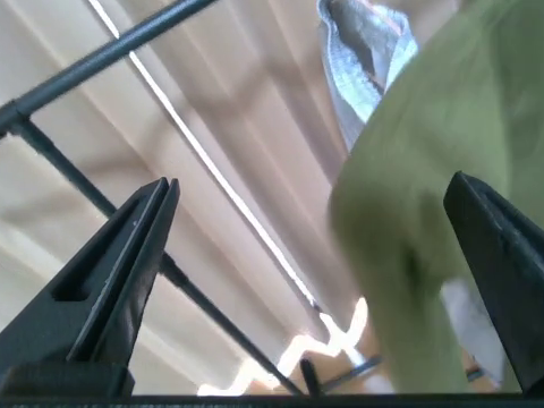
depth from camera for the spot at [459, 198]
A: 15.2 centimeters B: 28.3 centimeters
A
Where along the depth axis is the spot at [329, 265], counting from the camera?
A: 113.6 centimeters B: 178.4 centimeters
A
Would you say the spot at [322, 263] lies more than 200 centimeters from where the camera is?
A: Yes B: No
B
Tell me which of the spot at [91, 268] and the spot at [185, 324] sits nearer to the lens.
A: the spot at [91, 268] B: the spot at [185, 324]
A
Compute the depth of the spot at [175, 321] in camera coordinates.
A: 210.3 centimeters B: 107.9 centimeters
B
